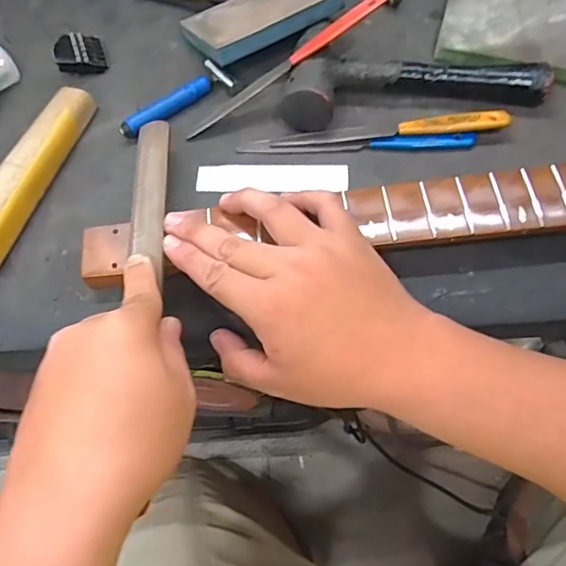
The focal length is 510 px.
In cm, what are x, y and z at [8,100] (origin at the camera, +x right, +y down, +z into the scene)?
(-25.1, -16.6, 47.3)

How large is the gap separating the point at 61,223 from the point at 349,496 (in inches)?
31.11

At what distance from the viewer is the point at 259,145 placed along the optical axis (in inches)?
16.84

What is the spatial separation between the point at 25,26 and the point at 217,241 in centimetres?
35.5

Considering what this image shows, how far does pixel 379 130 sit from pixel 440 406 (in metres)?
0.235

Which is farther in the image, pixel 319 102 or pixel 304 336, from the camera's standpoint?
pixel 319 102

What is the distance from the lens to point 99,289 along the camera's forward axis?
37.0cm

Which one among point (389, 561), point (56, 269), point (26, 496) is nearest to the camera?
point (26, 496)

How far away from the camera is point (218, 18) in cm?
46.5

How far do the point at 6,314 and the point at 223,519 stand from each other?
0.272 m

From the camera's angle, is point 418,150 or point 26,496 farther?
point 418,150

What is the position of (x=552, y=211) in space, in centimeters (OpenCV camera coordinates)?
(18.4, -4.8, 35.6)

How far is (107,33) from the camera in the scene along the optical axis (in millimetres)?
498

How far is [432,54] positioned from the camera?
46.2 cm

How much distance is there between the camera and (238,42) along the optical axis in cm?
43.1

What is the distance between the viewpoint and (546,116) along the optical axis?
434 millimetres

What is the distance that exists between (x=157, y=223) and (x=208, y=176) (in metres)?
0.079

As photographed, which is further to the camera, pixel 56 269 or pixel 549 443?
pixel 56 269

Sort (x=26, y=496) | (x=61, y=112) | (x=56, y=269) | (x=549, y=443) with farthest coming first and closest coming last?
(x=61, y=112)
(x=56, y=269)
(x=549, y=443)
(x=26, y=496)

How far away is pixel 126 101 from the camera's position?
45.7 centimetres

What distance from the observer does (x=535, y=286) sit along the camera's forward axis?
358mm

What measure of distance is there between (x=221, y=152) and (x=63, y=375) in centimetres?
24.7

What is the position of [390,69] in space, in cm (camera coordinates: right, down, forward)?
(8.6, -17.1, 42.2)
